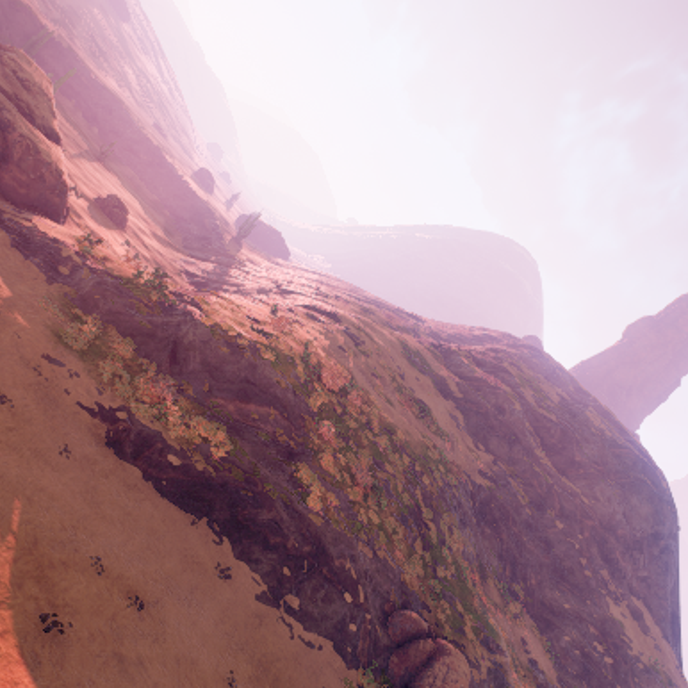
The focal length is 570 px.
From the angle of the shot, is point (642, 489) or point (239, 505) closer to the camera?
point (239, 505)

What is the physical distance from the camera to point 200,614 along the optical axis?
655 inches

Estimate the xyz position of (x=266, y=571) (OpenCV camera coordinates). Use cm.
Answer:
(-283, 840, 2021)

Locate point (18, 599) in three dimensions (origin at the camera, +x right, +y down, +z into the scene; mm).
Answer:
(-6954, 5505, 11771)

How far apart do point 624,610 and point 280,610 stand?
35.8 m

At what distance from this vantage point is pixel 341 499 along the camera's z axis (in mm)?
24664

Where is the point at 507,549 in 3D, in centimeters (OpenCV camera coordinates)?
(1140, 1444, 3824)

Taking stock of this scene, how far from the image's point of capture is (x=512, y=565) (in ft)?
123

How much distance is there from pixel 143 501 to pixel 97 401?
3918mm

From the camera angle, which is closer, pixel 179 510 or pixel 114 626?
pixel 114 626

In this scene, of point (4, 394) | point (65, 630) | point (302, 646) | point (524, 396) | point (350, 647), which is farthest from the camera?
point (524, 396)

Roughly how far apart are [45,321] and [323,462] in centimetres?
1254

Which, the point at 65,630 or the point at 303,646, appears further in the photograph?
the point at 303,646

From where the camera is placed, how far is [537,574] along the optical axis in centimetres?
3883

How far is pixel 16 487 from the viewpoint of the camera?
14308mm

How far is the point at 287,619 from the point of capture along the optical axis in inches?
766

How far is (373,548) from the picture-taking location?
24531 millimetres

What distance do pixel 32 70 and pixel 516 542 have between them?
40656 millimetres

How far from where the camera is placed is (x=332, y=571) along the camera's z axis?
72.1ft

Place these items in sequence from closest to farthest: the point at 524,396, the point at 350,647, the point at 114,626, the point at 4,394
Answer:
the point at 114,626 < the point at 4,394 < the point at 350,647 < the point at 524,396

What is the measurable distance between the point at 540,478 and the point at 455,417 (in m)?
9.34

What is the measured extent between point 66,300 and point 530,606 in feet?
109

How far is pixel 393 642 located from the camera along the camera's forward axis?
22.6 m
